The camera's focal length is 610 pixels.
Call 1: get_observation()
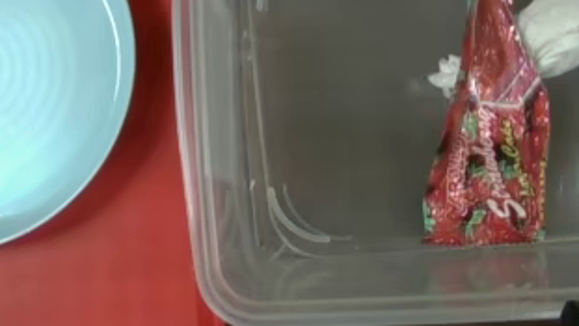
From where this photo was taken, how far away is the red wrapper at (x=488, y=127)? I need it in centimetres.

About 27.0 centimeters from the camera.

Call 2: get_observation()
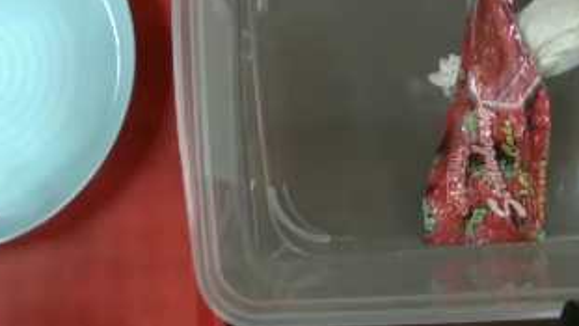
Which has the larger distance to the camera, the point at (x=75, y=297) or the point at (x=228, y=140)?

The point at (x=75, y=297) is the farther one.

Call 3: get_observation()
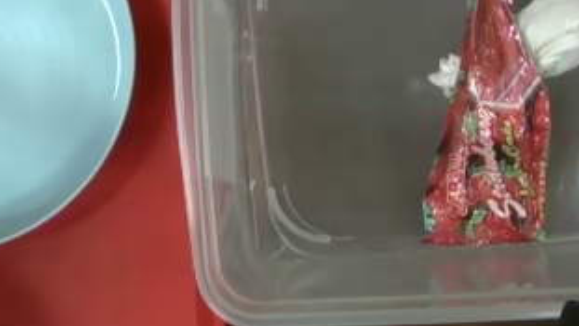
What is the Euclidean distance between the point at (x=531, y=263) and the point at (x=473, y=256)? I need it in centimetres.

About 2.4 centimeters apart.

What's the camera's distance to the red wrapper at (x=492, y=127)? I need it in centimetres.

26.9 centimeters from the camera.

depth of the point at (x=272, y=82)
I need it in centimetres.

30.4 centimeters.

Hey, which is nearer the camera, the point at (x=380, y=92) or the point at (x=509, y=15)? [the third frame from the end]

the point at (x=509, y=15)

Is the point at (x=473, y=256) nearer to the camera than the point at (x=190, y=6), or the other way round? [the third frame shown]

That would be the point at (x=190, y=6).

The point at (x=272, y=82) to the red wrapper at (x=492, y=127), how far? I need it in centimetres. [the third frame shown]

The distance is about 10.7 centimeters.

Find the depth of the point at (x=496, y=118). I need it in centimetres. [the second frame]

I'd say 26.8 centimeters.

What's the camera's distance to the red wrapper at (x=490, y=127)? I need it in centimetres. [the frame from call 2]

Close to 26.9 centimeters.

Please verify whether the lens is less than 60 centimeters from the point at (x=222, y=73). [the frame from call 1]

Yes

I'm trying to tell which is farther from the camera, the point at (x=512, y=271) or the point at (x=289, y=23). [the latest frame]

The point at (x=289, y=23) sits farther back.

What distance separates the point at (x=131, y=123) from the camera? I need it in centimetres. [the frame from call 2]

I'd say 30.4 centimeters.

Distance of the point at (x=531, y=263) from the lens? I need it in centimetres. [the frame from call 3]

Looks like 27.5 centimeters.

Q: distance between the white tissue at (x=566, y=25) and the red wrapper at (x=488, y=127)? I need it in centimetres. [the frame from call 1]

Approximately 5.8 centimeters.

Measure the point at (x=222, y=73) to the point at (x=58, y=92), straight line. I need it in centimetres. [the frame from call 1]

Looks like 10.7 centimeters.

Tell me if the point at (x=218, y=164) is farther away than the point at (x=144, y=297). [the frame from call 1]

No

